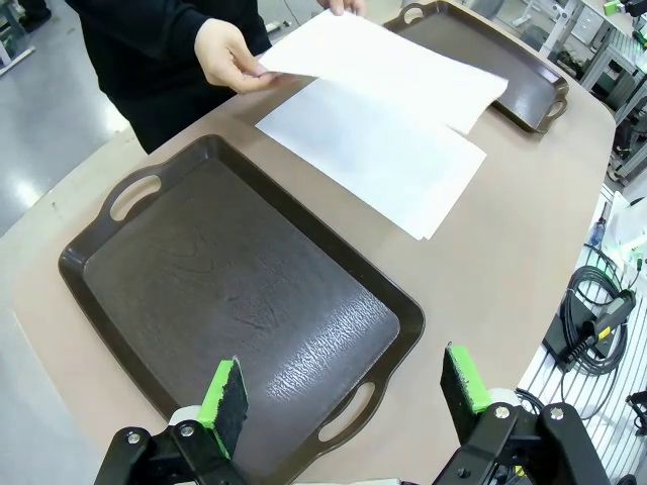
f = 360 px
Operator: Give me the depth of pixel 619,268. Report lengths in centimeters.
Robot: 68.1
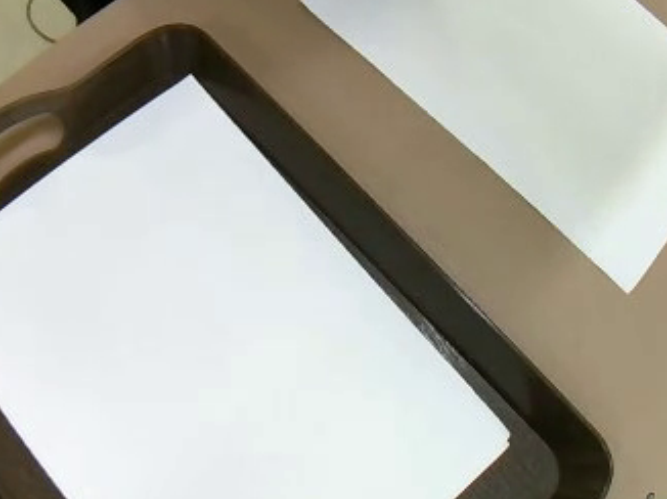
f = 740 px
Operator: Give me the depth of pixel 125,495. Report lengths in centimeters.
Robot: 37.8
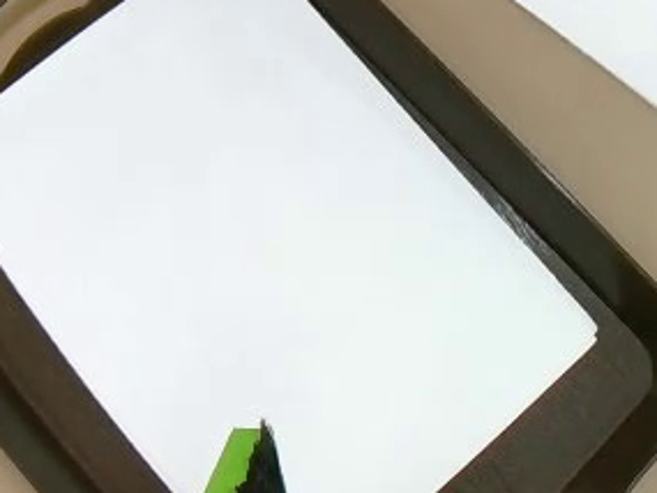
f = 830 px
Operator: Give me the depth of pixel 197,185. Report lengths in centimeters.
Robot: 42.0
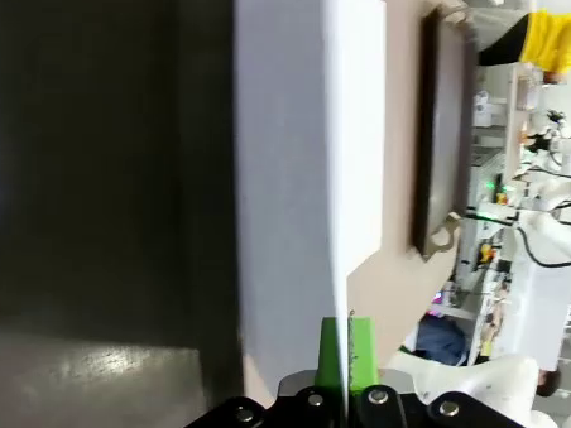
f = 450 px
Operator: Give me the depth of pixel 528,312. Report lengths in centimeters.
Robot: 229.7
